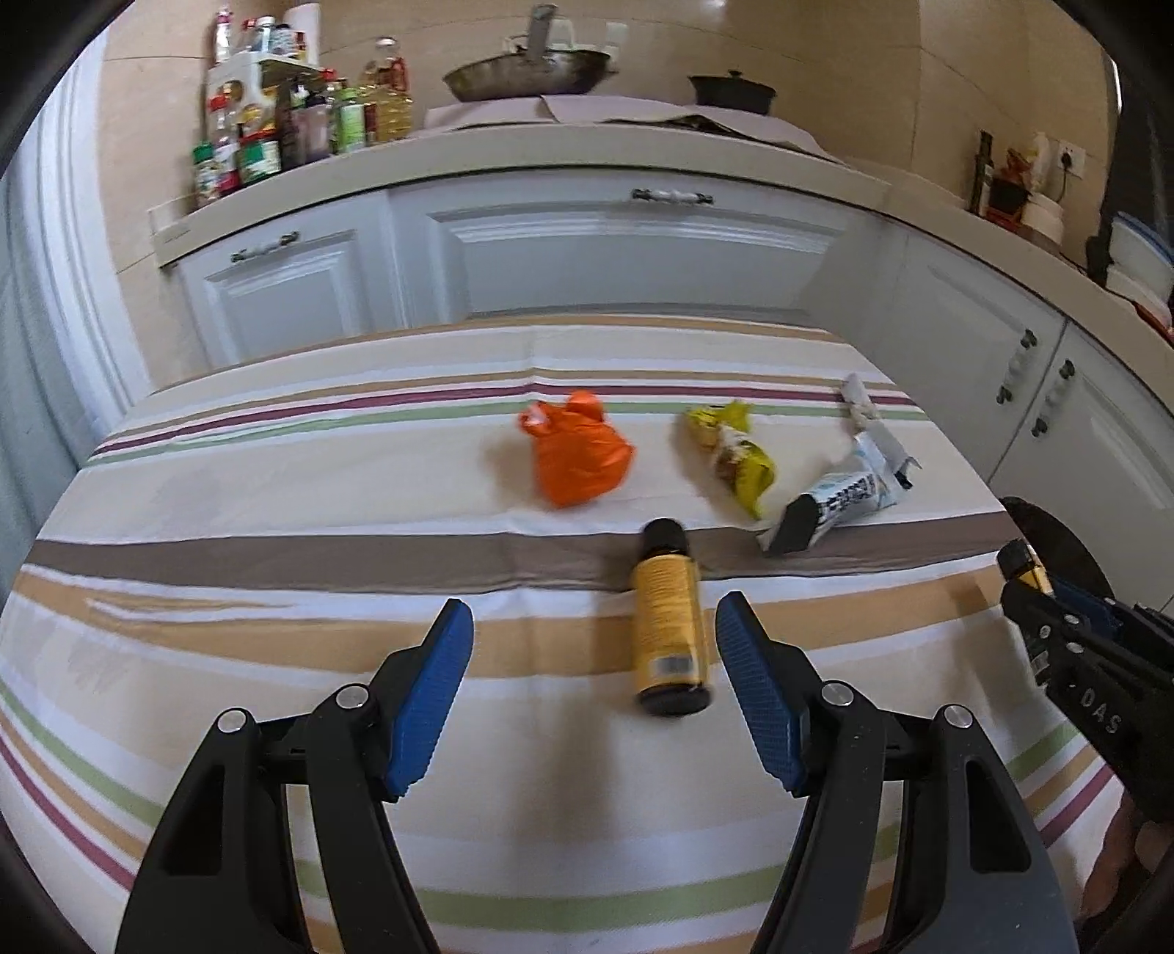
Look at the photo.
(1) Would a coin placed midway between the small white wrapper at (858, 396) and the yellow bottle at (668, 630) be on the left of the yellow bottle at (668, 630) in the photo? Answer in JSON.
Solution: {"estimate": "no"}
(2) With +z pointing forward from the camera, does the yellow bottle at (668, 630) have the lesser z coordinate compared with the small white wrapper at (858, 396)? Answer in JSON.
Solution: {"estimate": "yes"}
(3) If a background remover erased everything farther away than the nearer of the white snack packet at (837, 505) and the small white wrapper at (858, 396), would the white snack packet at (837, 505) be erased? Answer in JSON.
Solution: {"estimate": "no"}
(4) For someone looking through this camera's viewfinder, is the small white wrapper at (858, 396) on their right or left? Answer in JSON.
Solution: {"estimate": "right"}
